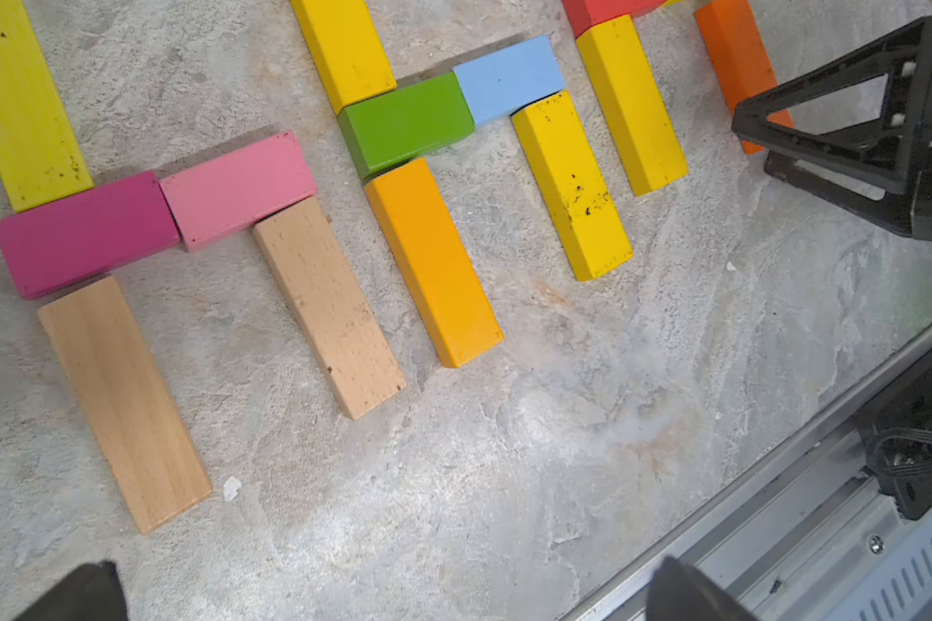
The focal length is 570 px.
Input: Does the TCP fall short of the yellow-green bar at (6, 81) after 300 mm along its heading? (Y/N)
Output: N.
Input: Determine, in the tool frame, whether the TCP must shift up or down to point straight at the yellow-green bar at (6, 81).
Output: Up.
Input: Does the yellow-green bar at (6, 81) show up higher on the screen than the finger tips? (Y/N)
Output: Y.
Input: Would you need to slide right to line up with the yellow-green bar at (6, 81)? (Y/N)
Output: N.
